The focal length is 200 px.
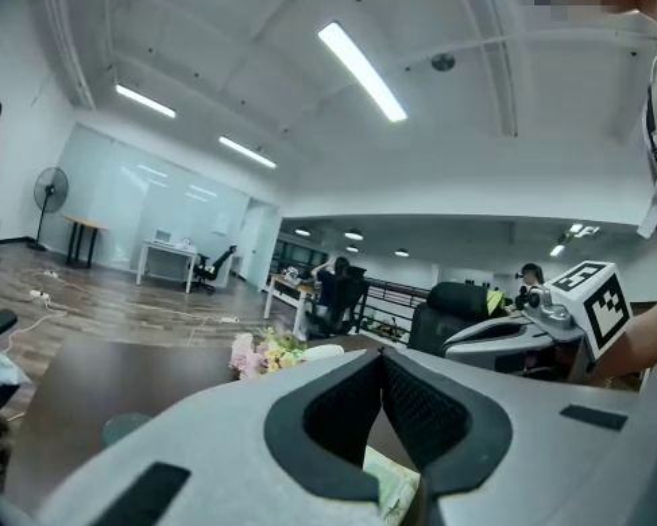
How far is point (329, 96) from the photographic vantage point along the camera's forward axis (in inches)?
108.55

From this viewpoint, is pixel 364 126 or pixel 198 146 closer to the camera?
pixel 364 126

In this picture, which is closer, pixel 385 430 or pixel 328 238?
pixel 385 430

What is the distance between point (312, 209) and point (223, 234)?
7.214ft

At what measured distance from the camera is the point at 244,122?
3.78 metres

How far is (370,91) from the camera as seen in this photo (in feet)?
5.22

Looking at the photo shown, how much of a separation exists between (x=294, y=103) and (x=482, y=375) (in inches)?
170.68

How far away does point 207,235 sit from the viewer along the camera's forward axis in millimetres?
4515

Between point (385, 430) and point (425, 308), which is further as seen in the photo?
point (425, 308)

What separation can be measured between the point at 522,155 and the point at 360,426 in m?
3.30

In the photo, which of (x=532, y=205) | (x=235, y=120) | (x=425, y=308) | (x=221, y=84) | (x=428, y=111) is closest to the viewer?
(x=425, y=308)

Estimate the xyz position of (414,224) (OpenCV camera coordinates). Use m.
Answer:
(1.895, -0.853, 4.181)

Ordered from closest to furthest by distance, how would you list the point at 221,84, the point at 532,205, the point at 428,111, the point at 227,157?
the point at 532,205, the point at 428,111, the point at 221,84, the point at 227,157

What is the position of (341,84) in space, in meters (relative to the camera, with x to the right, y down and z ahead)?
(0.074, -2.703, 2.475)

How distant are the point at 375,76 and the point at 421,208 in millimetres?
1923

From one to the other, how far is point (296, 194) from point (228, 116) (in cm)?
251.7

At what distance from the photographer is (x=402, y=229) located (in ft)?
14.33

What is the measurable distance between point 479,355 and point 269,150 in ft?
18.69

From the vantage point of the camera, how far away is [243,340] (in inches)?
20.91

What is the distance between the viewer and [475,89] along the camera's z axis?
1.60 metres

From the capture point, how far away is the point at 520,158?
1.72m

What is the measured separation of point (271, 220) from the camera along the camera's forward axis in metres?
5.63

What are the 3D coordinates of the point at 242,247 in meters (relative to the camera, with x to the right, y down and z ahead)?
(-2.534, -0.428, 5.964)
